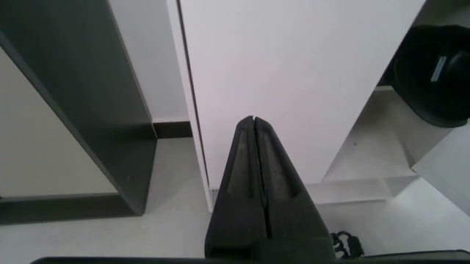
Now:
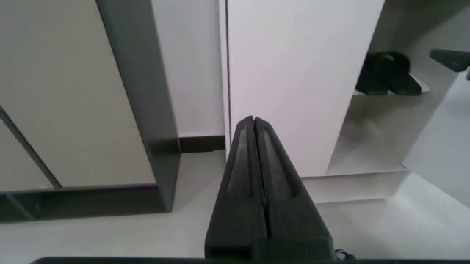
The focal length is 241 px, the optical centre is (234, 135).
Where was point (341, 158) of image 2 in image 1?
[342, 157]
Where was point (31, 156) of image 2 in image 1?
out of view
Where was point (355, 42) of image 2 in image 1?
[381, 29]
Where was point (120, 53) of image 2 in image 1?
[18, 43]
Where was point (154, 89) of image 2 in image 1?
[106, 75]
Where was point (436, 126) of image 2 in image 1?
[467, 133]
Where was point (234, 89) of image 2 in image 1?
[202, 92]
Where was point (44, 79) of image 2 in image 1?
out of view
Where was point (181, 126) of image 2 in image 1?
[153, 111]
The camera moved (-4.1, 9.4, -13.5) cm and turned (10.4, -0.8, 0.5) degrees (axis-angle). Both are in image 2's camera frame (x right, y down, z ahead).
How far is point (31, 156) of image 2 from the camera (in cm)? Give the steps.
In image 1: out of view, so can't triangulate
Depth ≈ 55.3 cm
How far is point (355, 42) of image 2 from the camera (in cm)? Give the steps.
In image 1: (381, 29)
Lens distortion: small
Without the rotation = (381, 29) rotated by (-10.4, 0.8, -0.5) degrees = (376, 76)
Parallax in y = 76 - 42 = 34 px
Pixels from centre = 76 - 135 = -59 px
Depth = (focal length × move down - pixels from centre × move ahead) / parallax = (241 × 9.4 - (-59) × (-13.5)) / 34 = (2265.4 - 796.5) / 34 = 1468.9 / 34 = 43.2 cm
